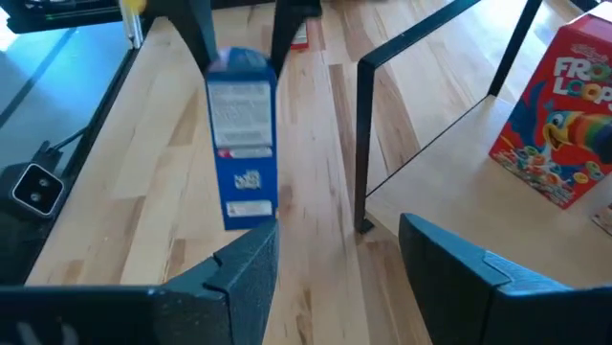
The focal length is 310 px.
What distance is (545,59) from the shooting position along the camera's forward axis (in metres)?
0.211

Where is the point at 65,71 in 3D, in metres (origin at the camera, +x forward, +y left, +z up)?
(0.518, 0.415, 0.171)

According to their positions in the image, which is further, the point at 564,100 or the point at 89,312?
the point at 564,100

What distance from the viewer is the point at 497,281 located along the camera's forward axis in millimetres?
61

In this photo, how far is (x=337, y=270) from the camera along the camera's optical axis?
0.912ft

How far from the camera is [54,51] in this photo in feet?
1.843

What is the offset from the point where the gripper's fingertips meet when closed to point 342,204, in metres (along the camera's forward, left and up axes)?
(0.210, -0.021, -0.013)

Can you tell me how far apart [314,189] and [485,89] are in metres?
0.267

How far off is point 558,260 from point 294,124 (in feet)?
0.960

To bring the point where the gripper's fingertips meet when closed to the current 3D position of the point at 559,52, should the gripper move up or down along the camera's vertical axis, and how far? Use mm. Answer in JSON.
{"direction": "up", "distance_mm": 98}

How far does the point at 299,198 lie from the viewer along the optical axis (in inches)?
12.88

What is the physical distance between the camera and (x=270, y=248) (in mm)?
88

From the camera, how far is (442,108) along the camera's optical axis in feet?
1.277

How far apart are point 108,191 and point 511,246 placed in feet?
1.322

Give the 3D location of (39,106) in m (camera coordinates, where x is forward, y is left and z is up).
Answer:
(0.462, 0.409, 0.100)

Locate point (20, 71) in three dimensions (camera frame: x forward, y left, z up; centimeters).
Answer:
(52.8, 49.9, 17.4)

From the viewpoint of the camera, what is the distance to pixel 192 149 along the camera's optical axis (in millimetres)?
384

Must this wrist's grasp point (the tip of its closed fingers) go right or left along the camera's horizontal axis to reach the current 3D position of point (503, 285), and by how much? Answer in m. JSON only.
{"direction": "right", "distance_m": 0.026}

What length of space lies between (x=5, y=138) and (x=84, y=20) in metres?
0.291

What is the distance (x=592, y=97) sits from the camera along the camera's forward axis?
198mm

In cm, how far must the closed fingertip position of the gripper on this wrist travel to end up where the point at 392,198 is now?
16.7

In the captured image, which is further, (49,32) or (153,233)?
(49,32)

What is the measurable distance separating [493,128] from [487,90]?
0.426ft

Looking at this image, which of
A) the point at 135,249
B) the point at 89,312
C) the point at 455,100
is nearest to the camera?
the point at 89,312

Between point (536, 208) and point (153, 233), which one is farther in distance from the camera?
point (153, 233)

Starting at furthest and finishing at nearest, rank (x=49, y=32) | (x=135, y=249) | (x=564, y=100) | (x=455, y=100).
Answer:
(x=49, y=32) → (x=455, y=100) → (x=135, y=249) → (x=564, y=100)

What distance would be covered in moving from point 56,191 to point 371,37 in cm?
47.0
